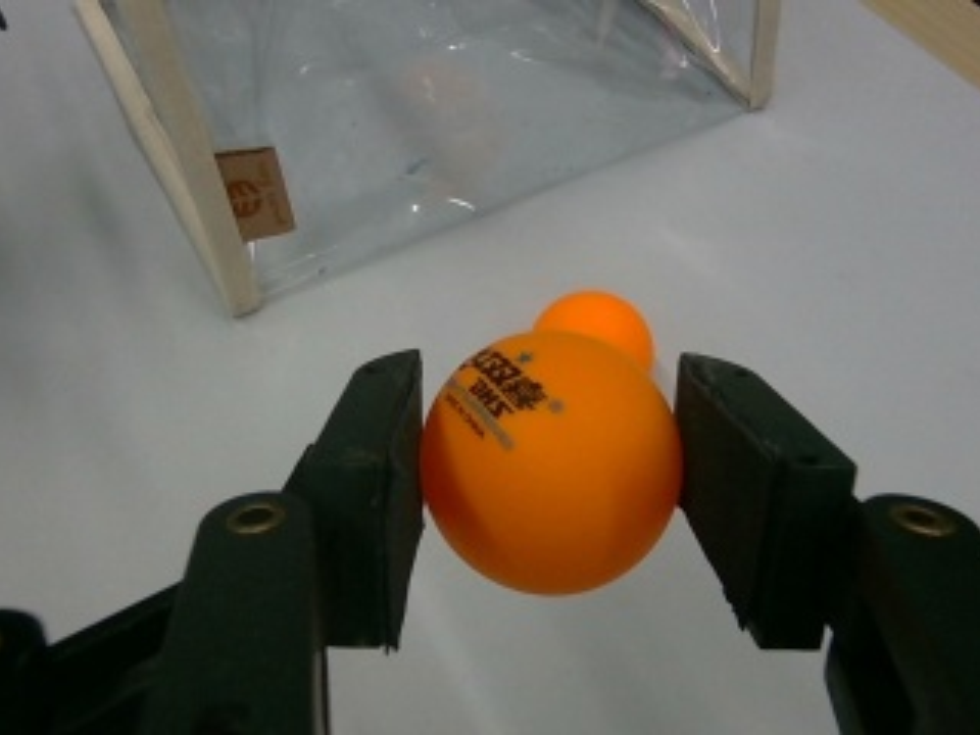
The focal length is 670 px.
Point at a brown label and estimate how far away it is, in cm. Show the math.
Location: (249, 166)
Edge pixels: (245, 152), (268, 234)
Apparent size = √((268 - 245)² + (234 - 152)²) = 85 px
Real size ≈ 2.8 cm
Distance = focal length × real size / apparent size = 670 × 2.8 / 85 = 22.1 cm
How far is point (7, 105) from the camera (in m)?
0.283
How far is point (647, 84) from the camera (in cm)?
30.8
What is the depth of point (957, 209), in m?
0.278
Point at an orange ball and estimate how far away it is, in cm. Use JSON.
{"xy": [546, 442], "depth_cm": 7.1}
